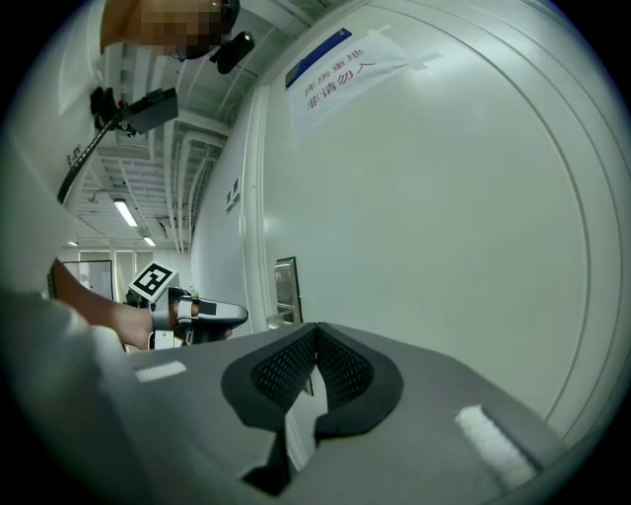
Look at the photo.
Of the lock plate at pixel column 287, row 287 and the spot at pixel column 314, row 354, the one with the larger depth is the lock plate at pixel column 287, row 287.
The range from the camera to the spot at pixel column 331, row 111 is 0.231 meters.
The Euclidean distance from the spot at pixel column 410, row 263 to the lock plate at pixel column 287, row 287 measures 0.240 meters.
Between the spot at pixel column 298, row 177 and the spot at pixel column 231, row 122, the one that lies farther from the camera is the spot at pixel column 231, row 122.
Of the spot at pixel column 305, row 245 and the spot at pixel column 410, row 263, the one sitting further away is the spot at pixel column 305, row 245.
